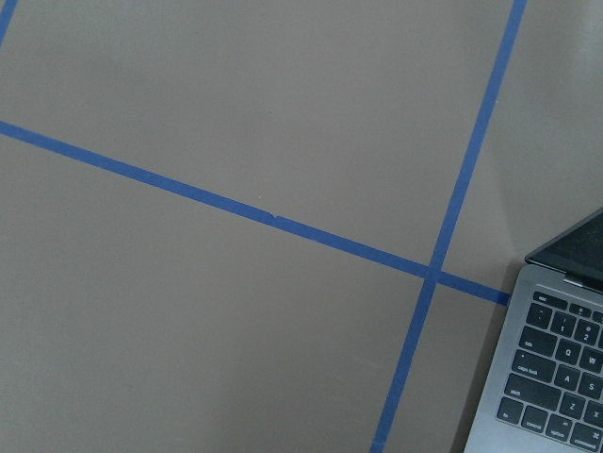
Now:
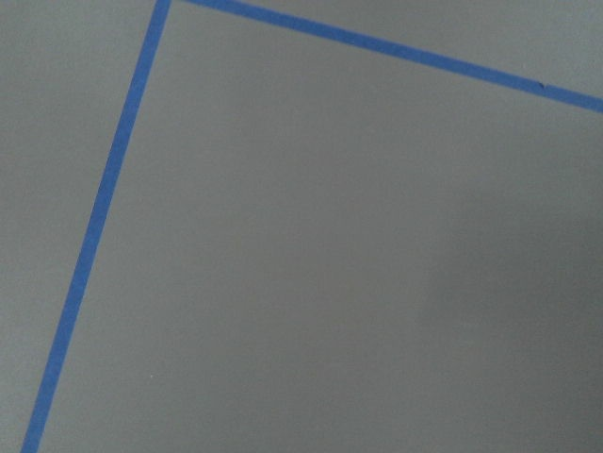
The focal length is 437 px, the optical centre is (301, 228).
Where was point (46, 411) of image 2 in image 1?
out of view
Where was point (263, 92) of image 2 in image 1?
[35, 208]
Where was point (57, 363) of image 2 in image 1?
out of view
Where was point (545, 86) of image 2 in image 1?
[279, 217]
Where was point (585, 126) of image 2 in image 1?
[310, 255]
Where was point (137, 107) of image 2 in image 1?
out of view
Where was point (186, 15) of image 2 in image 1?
out of view
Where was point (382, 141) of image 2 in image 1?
[130, 256]
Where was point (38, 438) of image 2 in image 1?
out of view
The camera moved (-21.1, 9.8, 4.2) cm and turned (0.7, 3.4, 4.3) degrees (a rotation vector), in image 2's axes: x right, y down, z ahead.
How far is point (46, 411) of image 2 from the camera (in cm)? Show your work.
Same point in image 1: out of view, so can't triangulate
Depth: about 28.0 cm
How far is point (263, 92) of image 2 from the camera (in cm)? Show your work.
Same point in image 1: (35, 208)
Lens distortion: small
With the camera's turn undone = (35, 208) rotated by (-0.7, -3.4, -4.3) degrees = (-2, 234)
Parallax in x = -2 - 263 = -265 px
Pixels from centre = -2 - 301 = -303 px
Depth = (focal length * move right - pixels from centre * move ahead) / parallax = (437 * (-21.1) - (-303) * 4.2) / (-265) = (-9220.7 - (-1272.6)) / (-265) = -7948.1 / (-265) = 30.0 cm
